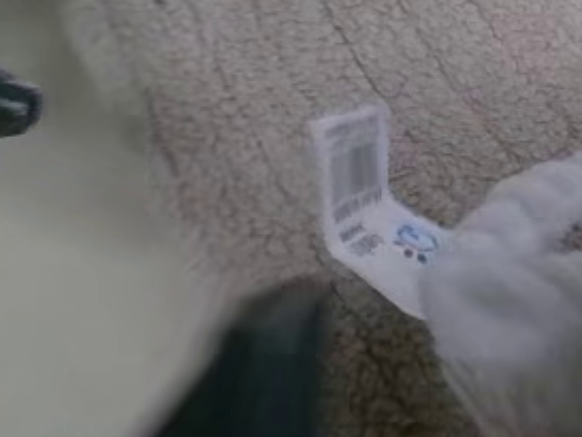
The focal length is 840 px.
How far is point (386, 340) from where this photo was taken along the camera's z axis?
0.104m

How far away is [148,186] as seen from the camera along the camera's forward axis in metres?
0.130

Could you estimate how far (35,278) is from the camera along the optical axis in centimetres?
13.1

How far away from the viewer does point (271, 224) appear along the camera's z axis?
12.1 centimetres

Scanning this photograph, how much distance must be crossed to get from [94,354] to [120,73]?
0.046 m

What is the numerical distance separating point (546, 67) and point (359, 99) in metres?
0.032

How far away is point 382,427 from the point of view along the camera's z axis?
0.096 metres

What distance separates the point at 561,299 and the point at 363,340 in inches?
1.01

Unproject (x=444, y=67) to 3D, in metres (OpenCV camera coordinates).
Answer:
(0.025, -0.025, 0.136)

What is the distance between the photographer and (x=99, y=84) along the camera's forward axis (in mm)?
140

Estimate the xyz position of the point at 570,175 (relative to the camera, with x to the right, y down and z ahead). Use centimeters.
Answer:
(4.1, -0.6, 12.0)

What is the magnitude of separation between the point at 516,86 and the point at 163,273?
0.062 metres

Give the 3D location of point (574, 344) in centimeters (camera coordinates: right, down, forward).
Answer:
(3.0, 1.3, 8.6)

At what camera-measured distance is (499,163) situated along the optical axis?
0.123 m

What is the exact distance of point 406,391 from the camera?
3.85 inches

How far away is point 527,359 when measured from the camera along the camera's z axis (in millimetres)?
88

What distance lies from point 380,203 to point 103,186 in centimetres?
4.3
